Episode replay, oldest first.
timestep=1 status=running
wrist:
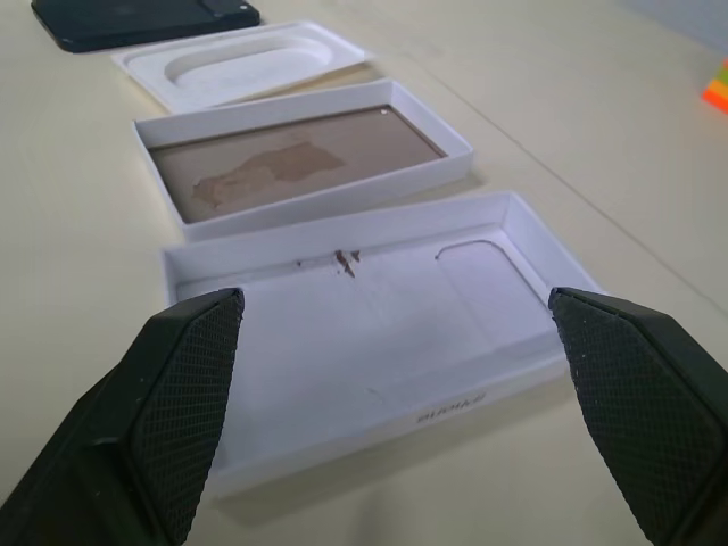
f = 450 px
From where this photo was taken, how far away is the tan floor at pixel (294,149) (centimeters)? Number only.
28.3
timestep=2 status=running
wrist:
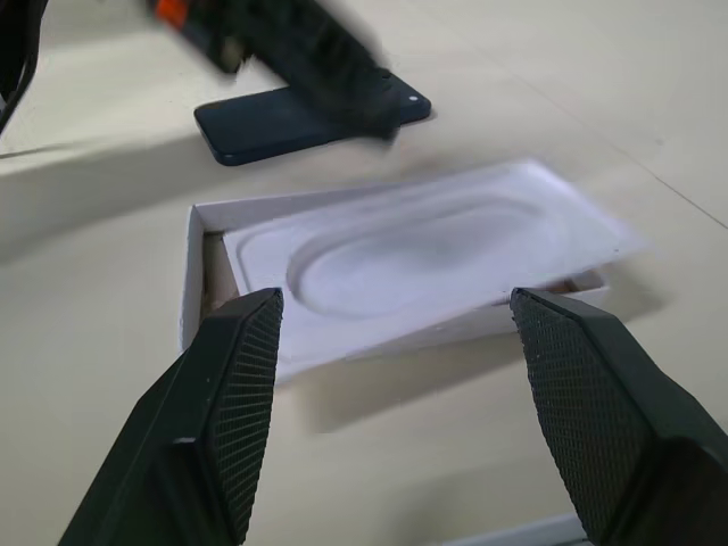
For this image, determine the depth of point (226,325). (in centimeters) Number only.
7.6
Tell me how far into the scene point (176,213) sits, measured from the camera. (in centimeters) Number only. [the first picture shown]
21.2
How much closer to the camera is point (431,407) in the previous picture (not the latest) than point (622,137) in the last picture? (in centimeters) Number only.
12.9
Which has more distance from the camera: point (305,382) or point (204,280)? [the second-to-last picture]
point (204,280)
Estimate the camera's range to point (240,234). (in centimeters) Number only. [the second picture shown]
22.7
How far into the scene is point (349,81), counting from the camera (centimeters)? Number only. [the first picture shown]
35.3
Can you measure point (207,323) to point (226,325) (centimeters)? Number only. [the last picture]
0.4
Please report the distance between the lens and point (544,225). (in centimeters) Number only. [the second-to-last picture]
23.1
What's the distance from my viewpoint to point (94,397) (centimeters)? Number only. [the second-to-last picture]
6.1
